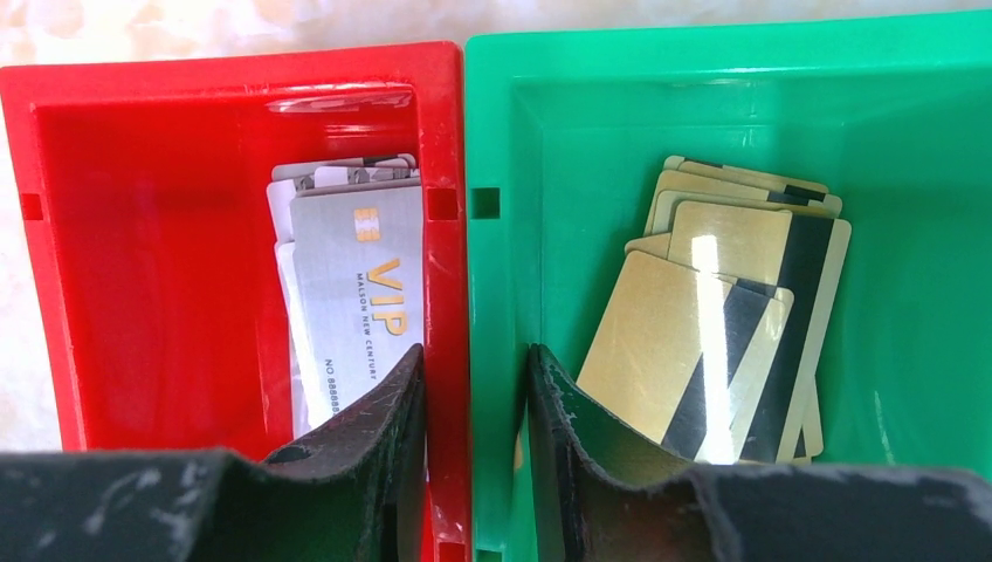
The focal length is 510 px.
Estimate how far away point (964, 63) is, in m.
0.10
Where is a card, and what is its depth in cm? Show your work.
Position in the image: (690, 328)
Endpoints: (599, 325), (732, 379)
Apparent size = sqrt((732 - 599)^2 + (379 - 325)^2) = 144 px
Physical size ≈ 4.9 cm
Distance = focal length * physical size / apparent size = 510 * 4.9 / 144 = 17.4 cm
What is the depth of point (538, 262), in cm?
17.3
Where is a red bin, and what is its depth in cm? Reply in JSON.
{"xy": [150, 141], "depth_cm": 15.2}
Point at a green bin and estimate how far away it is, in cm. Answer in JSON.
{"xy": [866, 88], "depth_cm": 11.5}
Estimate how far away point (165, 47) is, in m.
0.20
